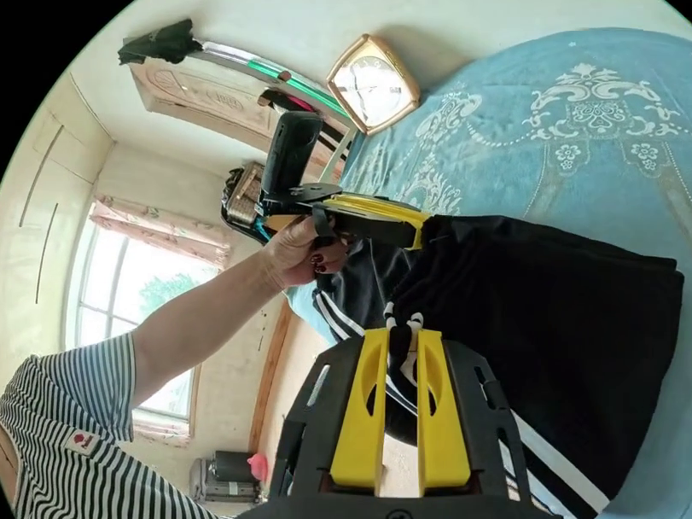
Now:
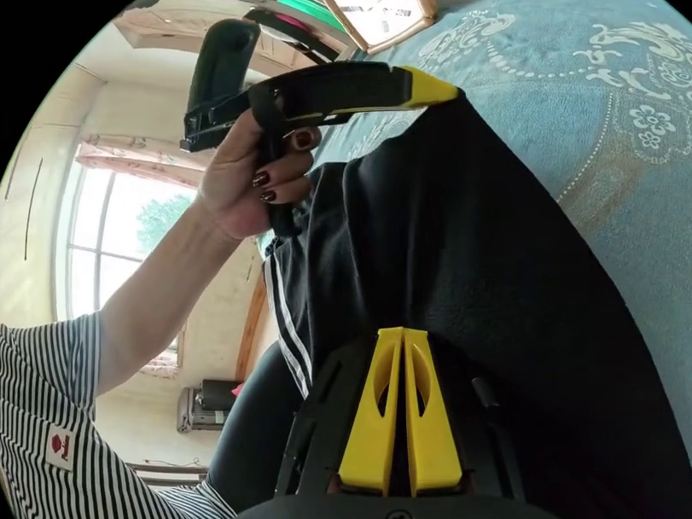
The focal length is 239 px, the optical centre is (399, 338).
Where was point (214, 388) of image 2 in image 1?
[227, 459]
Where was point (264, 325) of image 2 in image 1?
[277, 395]
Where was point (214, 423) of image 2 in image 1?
[228, 495]
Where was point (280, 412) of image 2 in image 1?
hidden
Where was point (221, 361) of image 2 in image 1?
[234, 432]
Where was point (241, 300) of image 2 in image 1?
[253, 370]
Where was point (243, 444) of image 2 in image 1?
hidden
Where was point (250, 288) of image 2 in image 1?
[262, 358]
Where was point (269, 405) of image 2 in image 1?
hidden
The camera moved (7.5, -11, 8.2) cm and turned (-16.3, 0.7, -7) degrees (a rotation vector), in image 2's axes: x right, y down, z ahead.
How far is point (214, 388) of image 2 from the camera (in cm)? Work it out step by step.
Same point in image 1: (227, 459)
Lens distortion: too large to triangulate
Depth by eye: about 250.8 cm
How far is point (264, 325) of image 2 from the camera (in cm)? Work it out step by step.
Same point in image 1: (277, 395)
Lens distortion: too large to triangulate
Depth by eye: about 243.1 cm
